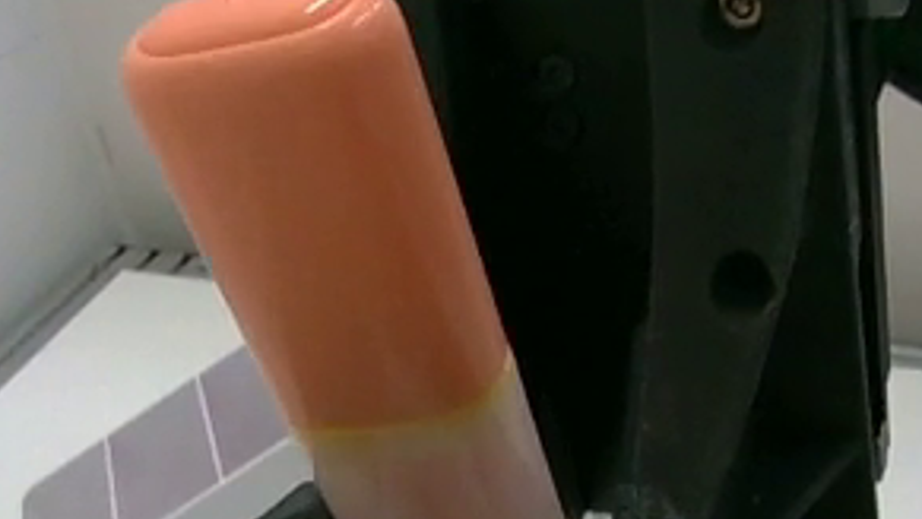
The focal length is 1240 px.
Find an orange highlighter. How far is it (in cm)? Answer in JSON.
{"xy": [280, 102], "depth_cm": 9.8}
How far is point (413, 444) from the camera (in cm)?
12.0
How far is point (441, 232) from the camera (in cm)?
11.0
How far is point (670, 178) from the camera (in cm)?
15.1
